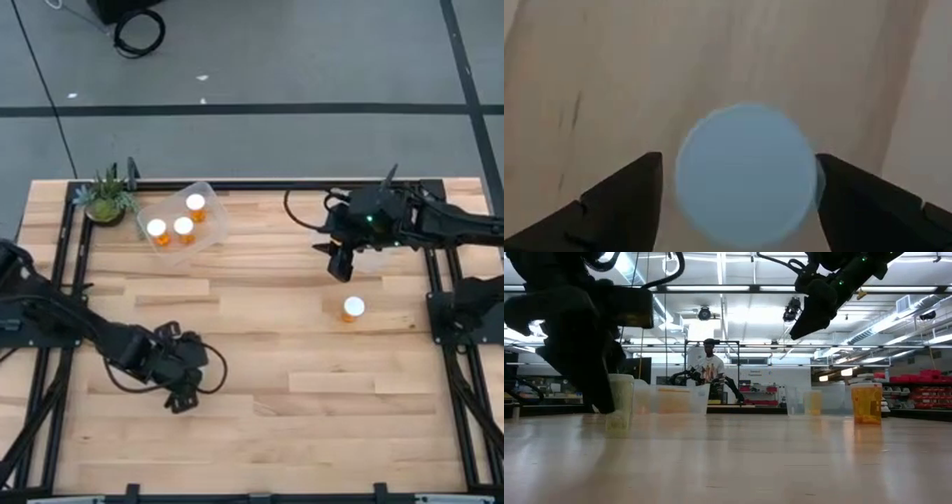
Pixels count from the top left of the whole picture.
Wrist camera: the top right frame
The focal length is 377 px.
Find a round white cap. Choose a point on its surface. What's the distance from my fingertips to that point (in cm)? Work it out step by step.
Where the fingertips would meet: at (743, 174), depth ≈ 11.0 cm
Round white cap: at (747, 174), depth ≈ 7.4 cm
Ahead = object depth − fingertip depth = 7.4 − 11.0 = -3.6 cm
Right of the fingertips ≈ -0.2 cm
Down from the fingertips ≈ -0.6 cm
Distance = √(ahead² + right² + down²) = √((-3.6)² + (-0.2)² + (-0.6)²) = 3.7 cm
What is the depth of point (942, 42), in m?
0.143
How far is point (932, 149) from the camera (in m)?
0.140
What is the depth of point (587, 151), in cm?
13.3
